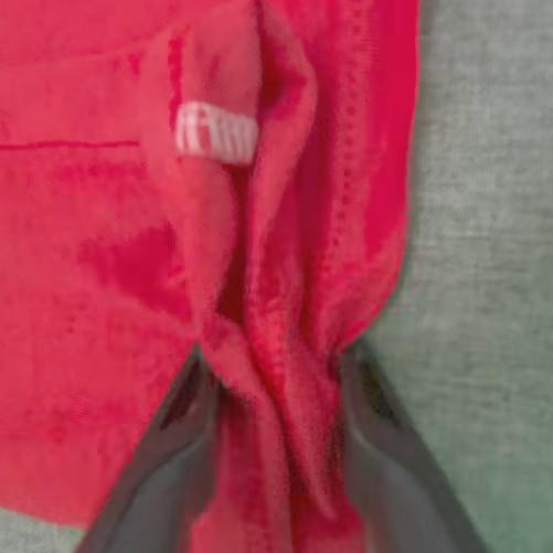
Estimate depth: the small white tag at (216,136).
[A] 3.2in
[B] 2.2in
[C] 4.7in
A
